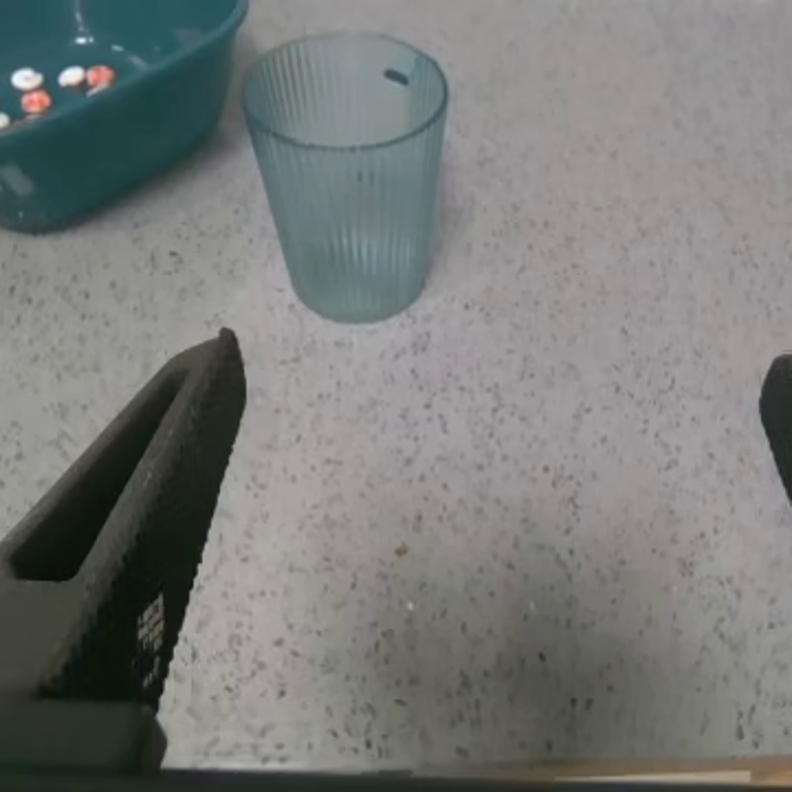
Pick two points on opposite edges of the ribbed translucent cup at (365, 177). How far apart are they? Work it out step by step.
Real size ≈ 7.2 cm
Edges: (262, 177), (436, 177)
Apparent size = 436 - 262 = 174 px
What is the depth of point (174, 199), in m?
0.406
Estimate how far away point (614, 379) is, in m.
0.347
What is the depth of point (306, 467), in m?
0.313
